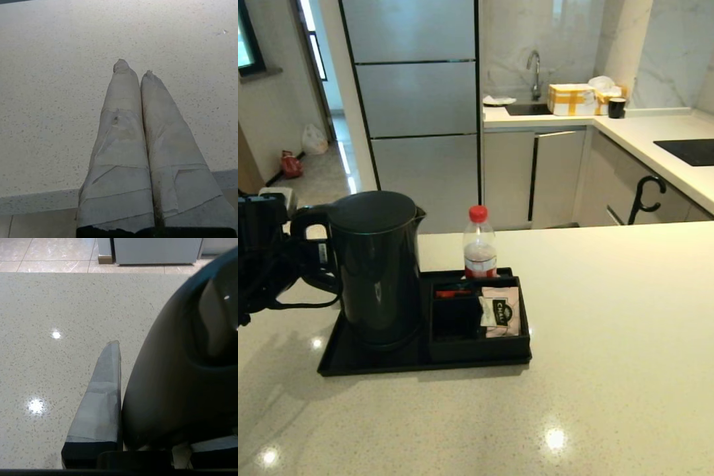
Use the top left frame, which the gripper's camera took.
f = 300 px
the spot at (14, 233) vs the spot at (127, 19) closest	spot at (127, 19)
further back: the spot at (1, 135) or the spot at (162, 29)	spot at (162, 29)
the spot at (217, 74) range from camera (meters)	0.465
the spot at (26, 105) distance from lens (meters)	0.452
the spot at (47, 199) depth (meters)	0.343
distance the spot at (217, 74) to the spot at (14, 233) (meters)	1.076
